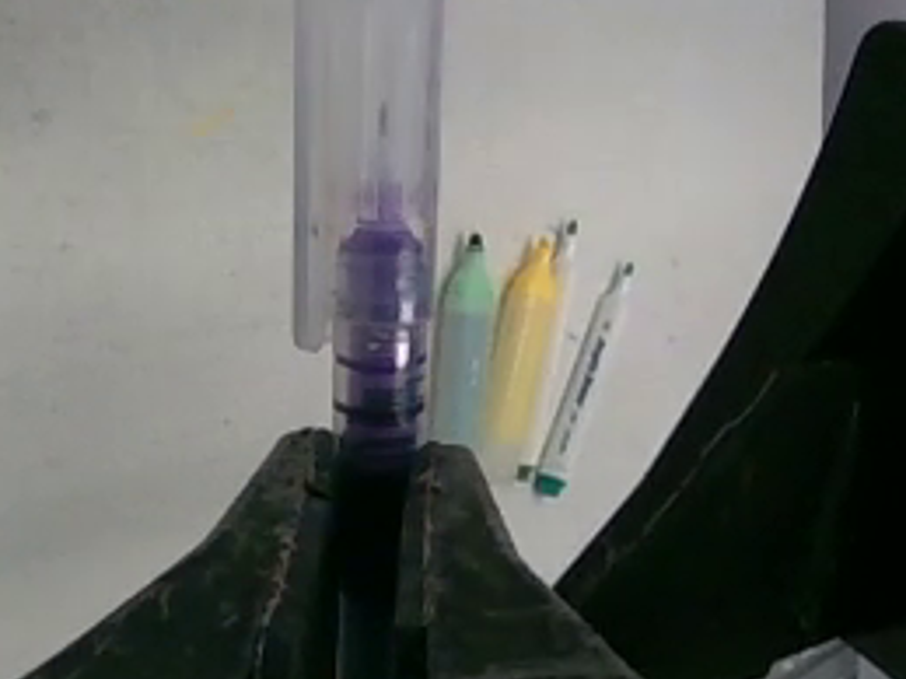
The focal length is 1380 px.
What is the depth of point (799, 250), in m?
0.20
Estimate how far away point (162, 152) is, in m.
0.43
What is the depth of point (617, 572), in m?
0.18
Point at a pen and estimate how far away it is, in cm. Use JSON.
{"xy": [369, 320], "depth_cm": 13.1}
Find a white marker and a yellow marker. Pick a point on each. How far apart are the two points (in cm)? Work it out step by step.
White marker: pixel (603, 330), depth ≈ 61.6 cm
Yellow marker: pixel (533, 295), depth ≈ 56.0 cm
Difference in the image plane ≈ 3.8 cm
Depth difference = 61.6 - 56.0 = 5.6 cm
Total distance = √(difference in the image plane² + depth difference²) = √(3.8² + 5.6²) = 6.8 cm
